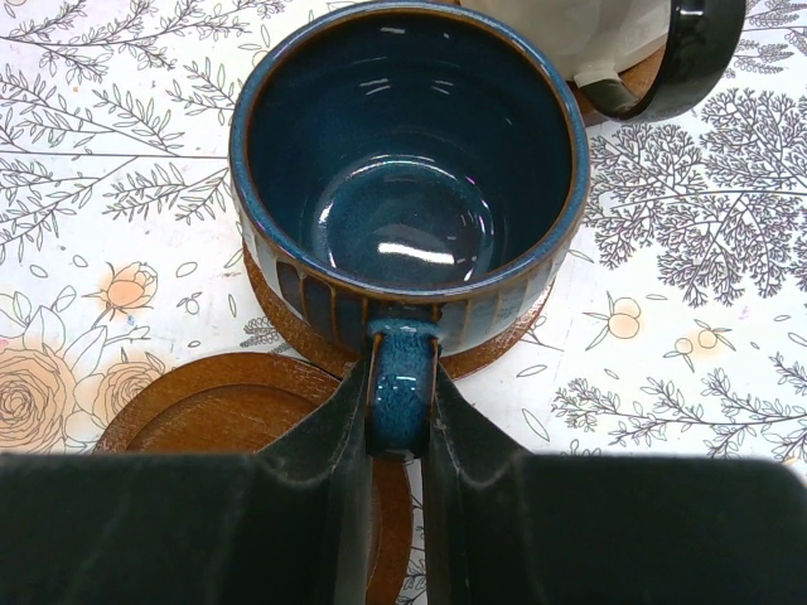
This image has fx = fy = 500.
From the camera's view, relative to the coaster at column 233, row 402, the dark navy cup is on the right.
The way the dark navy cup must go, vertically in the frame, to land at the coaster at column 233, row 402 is down.
